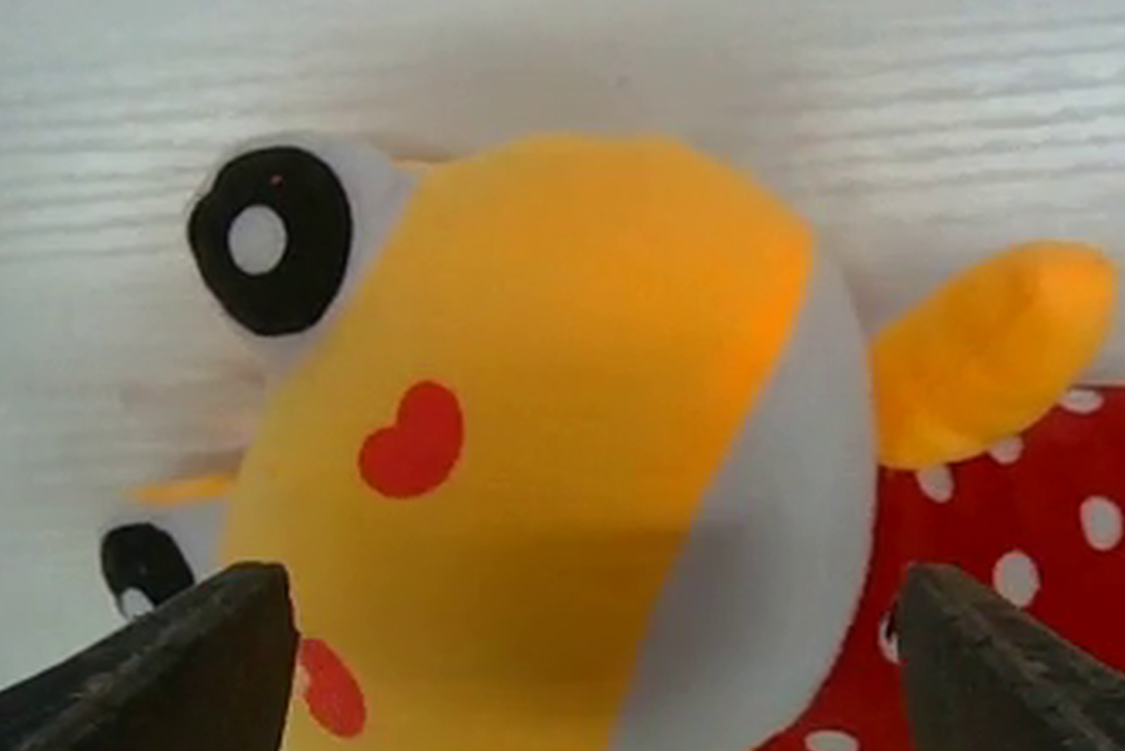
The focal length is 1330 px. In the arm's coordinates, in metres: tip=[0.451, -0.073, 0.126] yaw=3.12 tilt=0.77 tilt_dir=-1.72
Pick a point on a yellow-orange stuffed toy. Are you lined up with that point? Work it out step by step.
Yellow-orange stuffed toy: pixel (593, 480)
Spot straight below the gripper: (580, 551)
Error right in the image ≈ 0.002 m
Error up in the image ≈ 0.009 m
Image right, in the arm's axes = (cos(yaw), sin(yaw)) = (cos(3.12), sin(3.12)) = (-1.000, 0.022)
Image up, in the arm's axes = (-sin(yaw), cos(yaw)) = (-0.022, -1.000)
Move = error right · image right + error up · image up = 0.002 · (-1.000, 0.022) + 0.009 · (-0.022, -1.000) = (-0.002, -0.009) m
Goal = tip + move = (0.451, -0.073) + (-0.002, -0.009) = (0.449, -0.082) m
Distance to move = √((-0.002)² + (-0.009)²) = 0.009 m
Lined up (within 0.02 m)? 0.009 < 0.02, so yes
